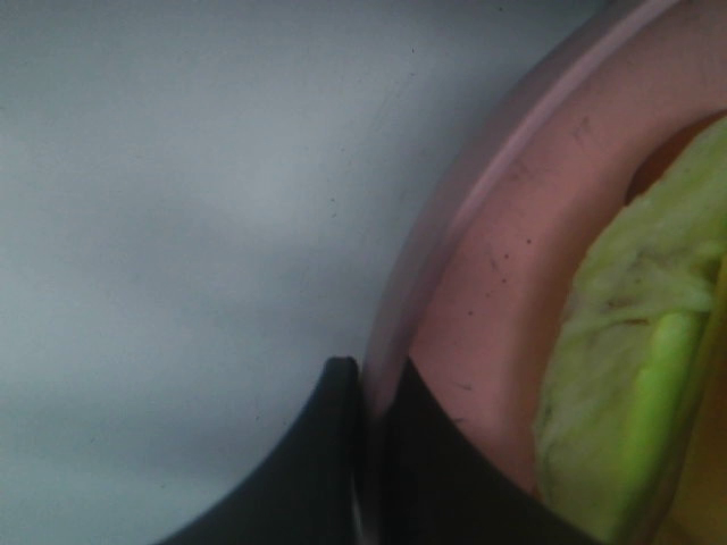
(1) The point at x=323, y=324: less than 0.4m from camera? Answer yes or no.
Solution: yes
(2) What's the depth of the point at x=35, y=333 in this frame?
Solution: 0.191m
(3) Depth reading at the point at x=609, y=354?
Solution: 0.119m
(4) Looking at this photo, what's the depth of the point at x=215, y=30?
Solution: 0.187m
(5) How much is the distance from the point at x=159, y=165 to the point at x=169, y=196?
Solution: 0.011m
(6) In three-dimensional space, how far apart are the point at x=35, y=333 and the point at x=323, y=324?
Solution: 0.100m
